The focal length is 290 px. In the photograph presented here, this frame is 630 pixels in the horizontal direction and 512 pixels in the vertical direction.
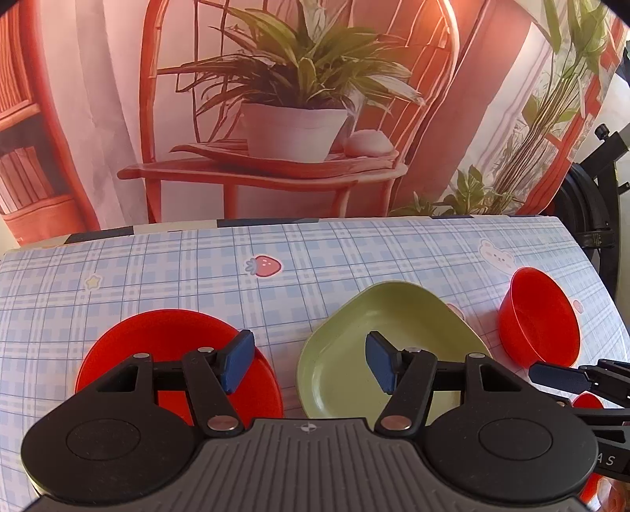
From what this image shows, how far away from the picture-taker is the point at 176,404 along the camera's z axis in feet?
0.497

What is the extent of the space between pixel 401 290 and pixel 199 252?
0.551 ft

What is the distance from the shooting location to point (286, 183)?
41.0 cm

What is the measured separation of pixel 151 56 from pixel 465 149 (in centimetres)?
49.2

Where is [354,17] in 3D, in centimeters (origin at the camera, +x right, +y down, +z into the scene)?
(4.5, -26.3, 23.0)

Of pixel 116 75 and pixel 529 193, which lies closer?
pixel 116 75

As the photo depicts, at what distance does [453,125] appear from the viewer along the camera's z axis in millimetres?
392

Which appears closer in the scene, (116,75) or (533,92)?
(116,75)

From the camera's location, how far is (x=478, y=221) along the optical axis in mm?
355

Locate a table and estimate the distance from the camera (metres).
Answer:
[354, 252], 0.273 metres

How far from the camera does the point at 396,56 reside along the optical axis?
11.02 inches

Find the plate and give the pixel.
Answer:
(348, 348)

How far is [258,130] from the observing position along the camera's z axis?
0.332 m

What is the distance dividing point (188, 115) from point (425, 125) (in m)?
0.330

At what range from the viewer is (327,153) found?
15.09 inches

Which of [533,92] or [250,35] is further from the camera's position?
[533,92]

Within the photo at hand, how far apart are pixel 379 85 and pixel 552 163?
0.493 metres

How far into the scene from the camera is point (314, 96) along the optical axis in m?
0.308

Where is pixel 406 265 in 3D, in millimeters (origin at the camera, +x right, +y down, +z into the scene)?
(90, 2, 274)
